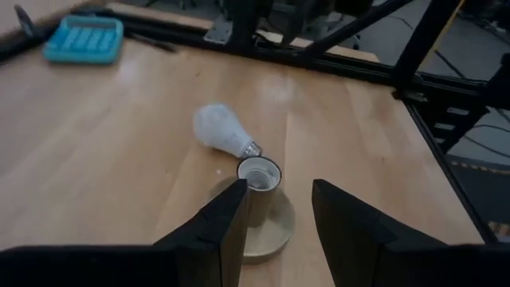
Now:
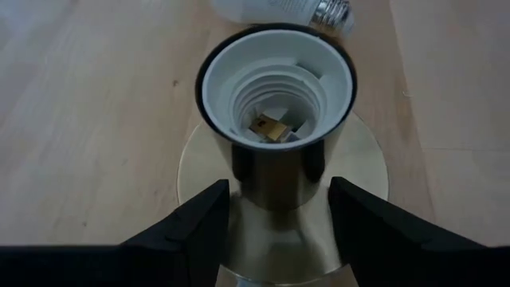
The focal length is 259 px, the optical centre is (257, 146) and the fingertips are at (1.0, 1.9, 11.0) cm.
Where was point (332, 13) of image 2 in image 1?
[254, 152]
